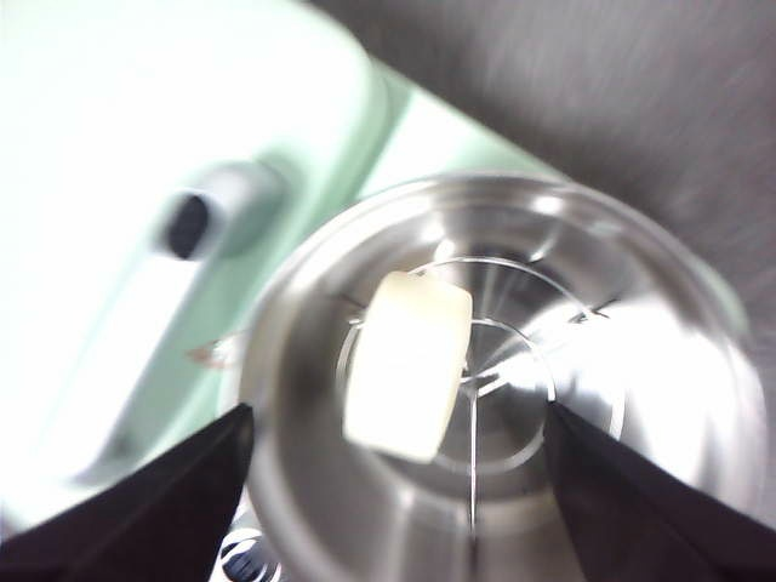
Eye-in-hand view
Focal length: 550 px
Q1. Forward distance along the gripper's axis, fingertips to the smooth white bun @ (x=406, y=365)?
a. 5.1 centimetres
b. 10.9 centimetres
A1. a.

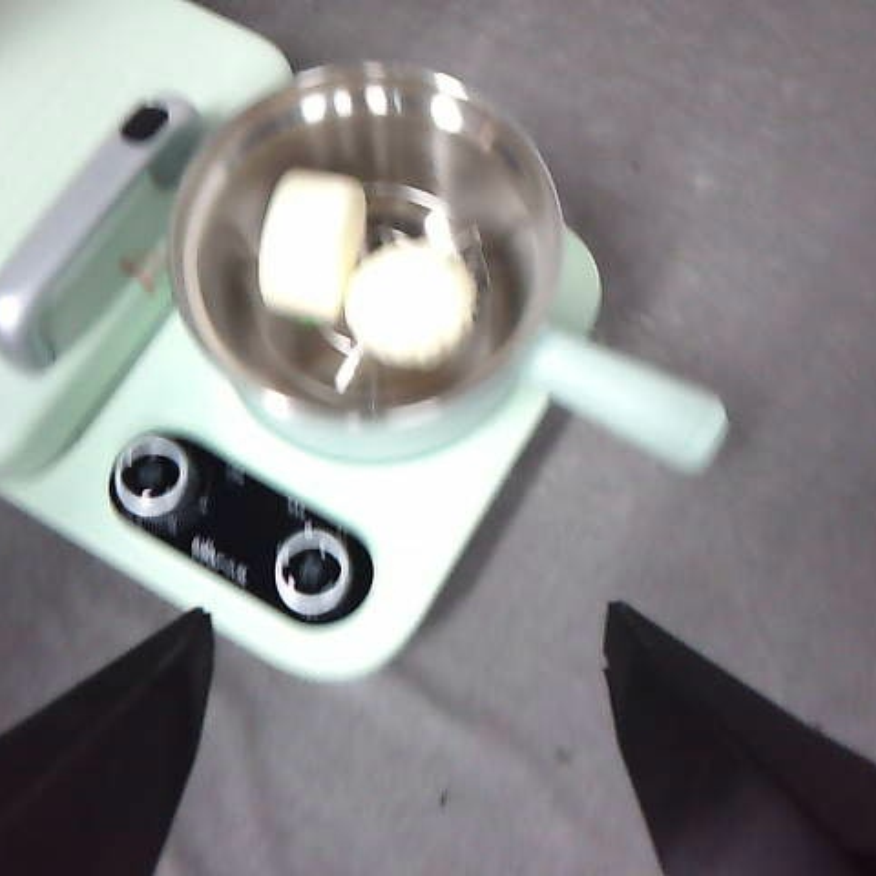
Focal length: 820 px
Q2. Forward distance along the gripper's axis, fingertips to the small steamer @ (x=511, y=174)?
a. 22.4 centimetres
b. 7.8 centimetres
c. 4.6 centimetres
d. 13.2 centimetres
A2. a.

